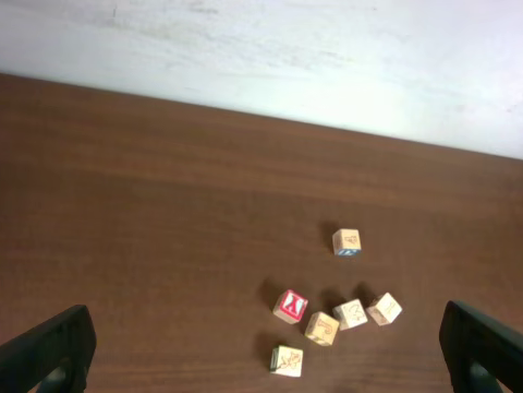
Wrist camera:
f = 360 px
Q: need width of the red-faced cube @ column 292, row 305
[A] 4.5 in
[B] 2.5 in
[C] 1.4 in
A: [C] 1.4 in
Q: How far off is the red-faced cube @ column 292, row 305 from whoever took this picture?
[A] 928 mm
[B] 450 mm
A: [B] 450 mm
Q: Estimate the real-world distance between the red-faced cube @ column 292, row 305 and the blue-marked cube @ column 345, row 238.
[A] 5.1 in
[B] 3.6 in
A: [A] 5.1 in
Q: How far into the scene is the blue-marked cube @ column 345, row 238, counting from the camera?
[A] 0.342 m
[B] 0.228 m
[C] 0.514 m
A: [C] 0.514 m
